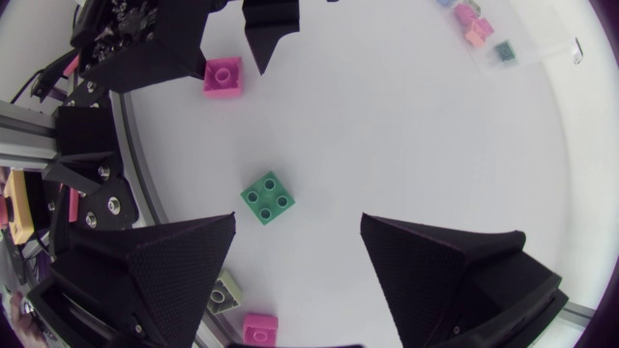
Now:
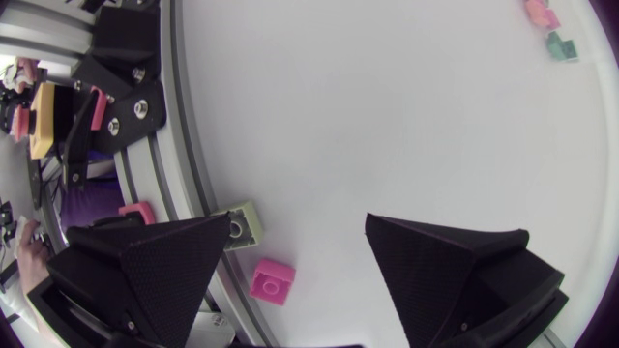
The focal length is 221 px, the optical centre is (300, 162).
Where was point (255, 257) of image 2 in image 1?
[241, 315]
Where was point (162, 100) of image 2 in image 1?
[131, 196]
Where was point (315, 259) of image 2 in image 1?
[292, 306]
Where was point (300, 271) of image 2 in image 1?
[282, 317]
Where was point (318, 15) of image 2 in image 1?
[254, 93]
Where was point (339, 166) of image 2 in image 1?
[294, 229]
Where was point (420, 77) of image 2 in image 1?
[354, 135]
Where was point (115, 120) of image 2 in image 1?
[91, 213]
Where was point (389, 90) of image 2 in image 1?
[326, 154]
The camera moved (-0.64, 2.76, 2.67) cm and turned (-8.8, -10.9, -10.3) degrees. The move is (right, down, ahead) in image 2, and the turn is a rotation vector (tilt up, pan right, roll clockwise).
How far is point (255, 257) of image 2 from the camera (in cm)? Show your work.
Match in image 1: (241, 315)
Lens distortion: too large to triangulate
Depth by eye ≈ 17.9 cm
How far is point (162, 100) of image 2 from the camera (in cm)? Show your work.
Match in image 1: (131, 196)
Lens distortion: too large to triangulate
Depth by eye ≈ 13.0 cm
